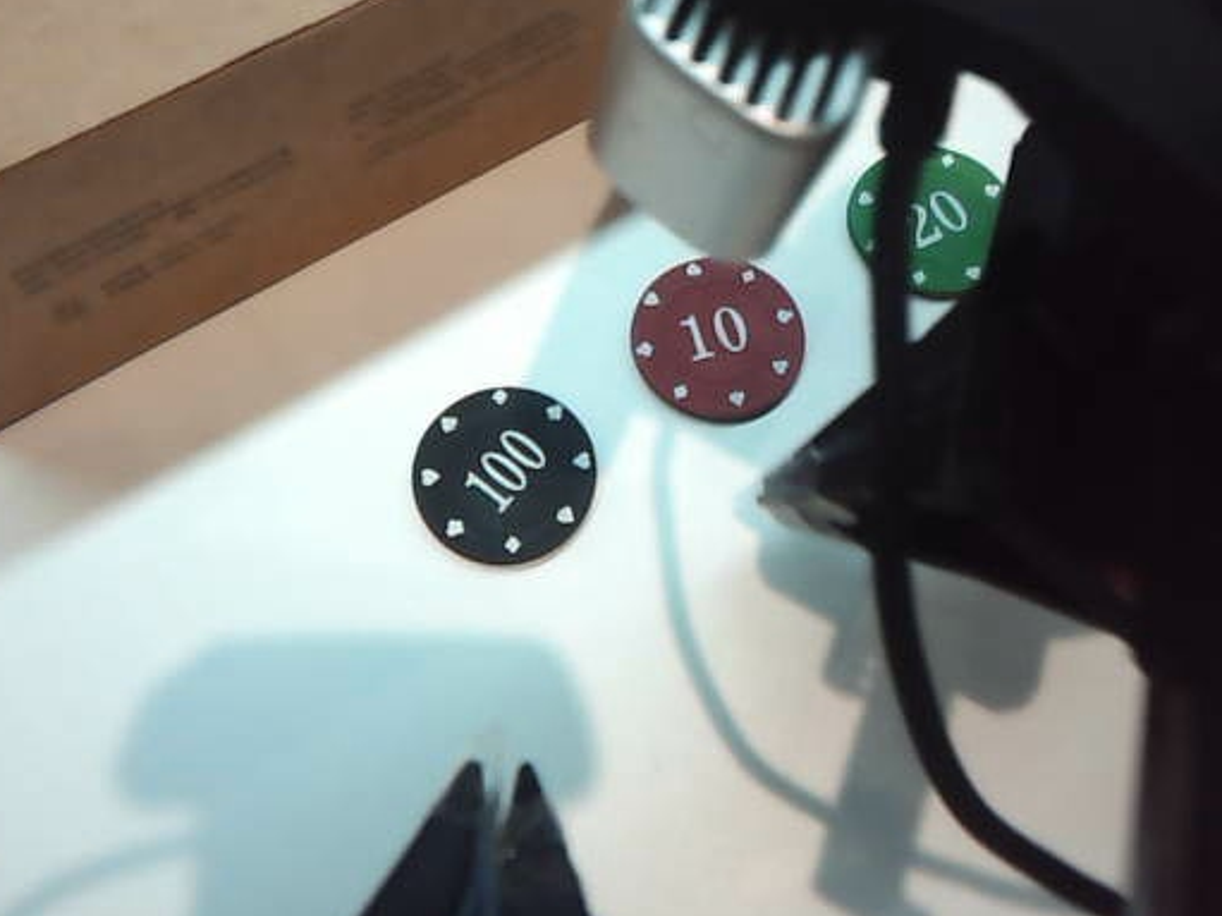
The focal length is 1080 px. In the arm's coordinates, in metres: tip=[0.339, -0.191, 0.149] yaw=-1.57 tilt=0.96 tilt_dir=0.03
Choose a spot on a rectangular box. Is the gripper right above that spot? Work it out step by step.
Rectangular box: at (175, 108)
Spot straight below the gripper: (568, 859)
Error right in the image ~ -0.067 m
Error up in the image ~ 0.113 m
Image right, in the arm's axes = (cos(yaw), sin(yaw)) = (cos(-1.57), sin(-1.57)) = (0.001, -1.000)
Image up, in the arm's axes = (-sin(yaw), cos(yaw)) = (1.000, 0.001)
Move = error right * image right + error up * image up = -0.067 * (0.001, -1.000) + 0.113 * (1.000, 0.001) = (0.113, 0.067) m
Goal = tip + move = (0.339, -0.191) + (0.113, 0.067) = (0.452, -0.124) m
Distance to move = sqrt(0.113**2 + 0.067**2) = 0.131 m
Lined up (within 0.02 m)? 0.131 >= 0.02, so no
